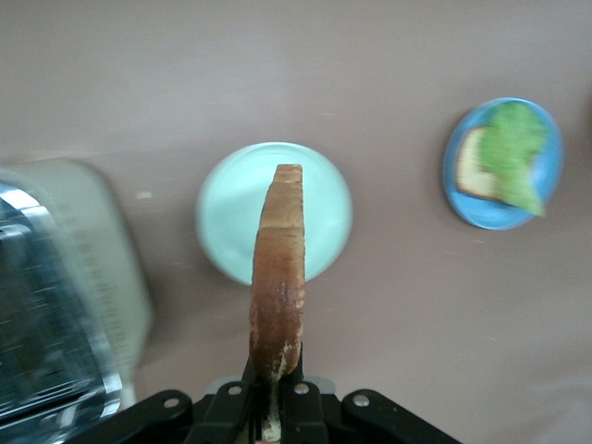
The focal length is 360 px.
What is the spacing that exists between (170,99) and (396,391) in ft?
1.883

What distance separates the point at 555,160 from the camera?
1.804 feet

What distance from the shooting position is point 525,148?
0.517 m

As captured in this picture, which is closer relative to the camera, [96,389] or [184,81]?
[96,389]

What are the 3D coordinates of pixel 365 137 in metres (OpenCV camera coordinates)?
(0.094, -0.124, 0.501)

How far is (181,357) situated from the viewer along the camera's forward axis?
52.0cm

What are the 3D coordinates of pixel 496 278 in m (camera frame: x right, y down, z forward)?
(0.331, 0.089, 0.597)

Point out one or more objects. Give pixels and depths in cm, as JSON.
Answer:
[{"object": "blue plate", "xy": [552, 180], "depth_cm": 56.1}, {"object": "held slice", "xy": [277, 277], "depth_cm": 12.2}]

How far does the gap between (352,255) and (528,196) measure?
0.277 metres

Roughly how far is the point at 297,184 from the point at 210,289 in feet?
1.226

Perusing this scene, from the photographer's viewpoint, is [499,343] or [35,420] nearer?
[35,420]

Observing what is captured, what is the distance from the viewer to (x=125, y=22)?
41.7cm

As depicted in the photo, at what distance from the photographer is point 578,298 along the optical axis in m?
0.641

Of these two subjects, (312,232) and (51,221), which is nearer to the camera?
(51,221)

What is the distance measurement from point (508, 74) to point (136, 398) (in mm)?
723

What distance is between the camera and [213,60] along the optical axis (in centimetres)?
44.4

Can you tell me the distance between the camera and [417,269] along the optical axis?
1.850 feet

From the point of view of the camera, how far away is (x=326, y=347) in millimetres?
564
